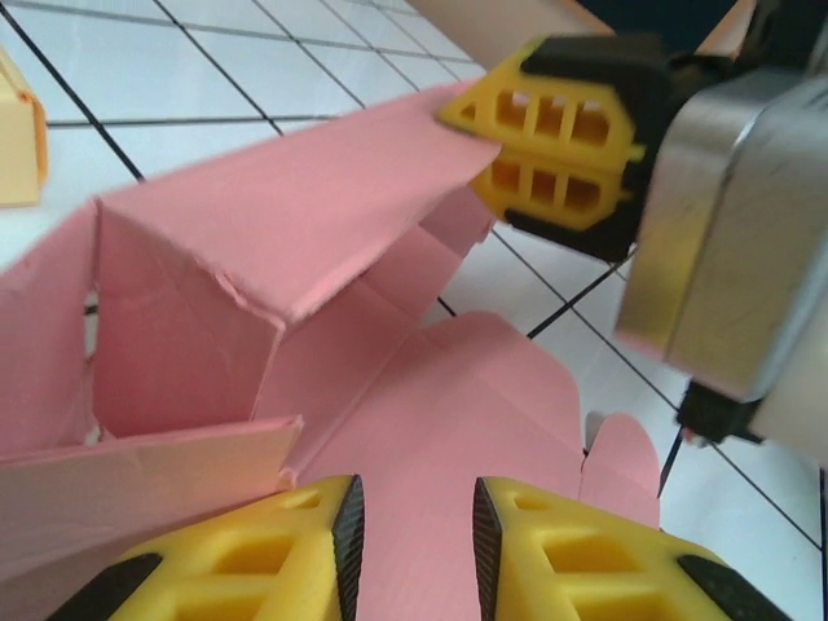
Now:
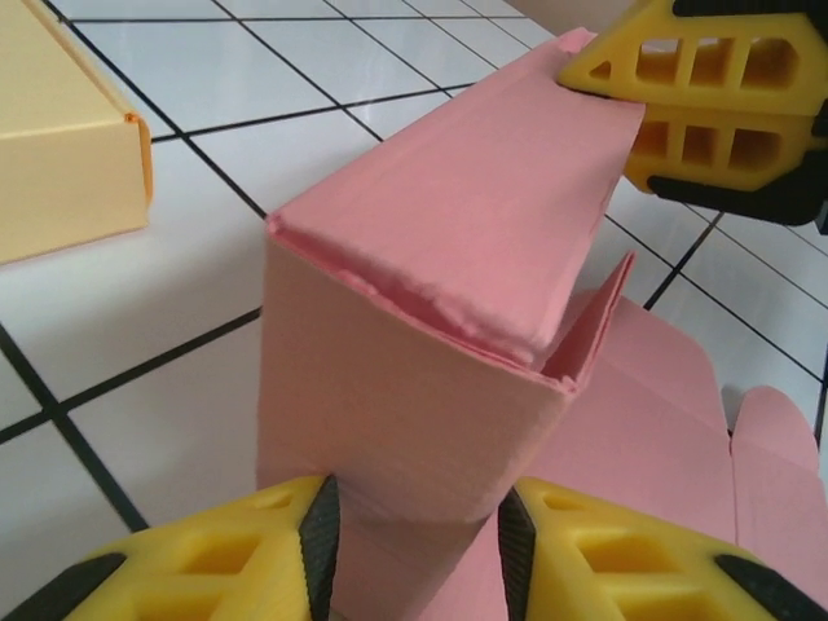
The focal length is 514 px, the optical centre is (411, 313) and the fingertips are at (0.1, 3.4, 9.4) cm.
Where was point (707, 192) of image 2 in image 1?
[548, 227]
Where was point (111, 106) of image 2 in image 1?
[5, 83]
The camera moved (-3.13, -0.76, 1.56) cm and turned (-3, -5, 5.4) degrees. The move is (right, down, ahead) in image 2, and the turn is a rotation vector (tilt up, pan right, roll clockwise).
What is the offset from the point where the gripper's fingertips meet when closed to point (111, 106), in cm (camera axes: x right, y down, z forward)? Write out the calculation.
In image 1: (5, 83)
Lens distortion: small
With the camera's turn undone = (5, 83) rotated by (3, 5, -5.4) degrees = (46, 102)
Parallax in x = 46 − 111 = -65 px
Pixels from centre = 46 − 411 = -365 px
Depth = (focal length × move right − pixels from centre × move ahead) ÷ parallax = (514 × (-3.13) − (-365) × 1.56) ÷ (-65) = (-1608.82 − (-569.4)) ÷ (-65) = -1039.42 ÷ (-65) = 16.0 cm
Right of the camera ≈ -9.5 cm
Down from the camera ≈ -6.5 cm
Offset = (right, down, depth) − fingertips = (-9.5, -6.5, 16.0) − (0.1, 3.4, 9.4) = (-9.6, -9.9, 6.6) cm
Between the fingers? no
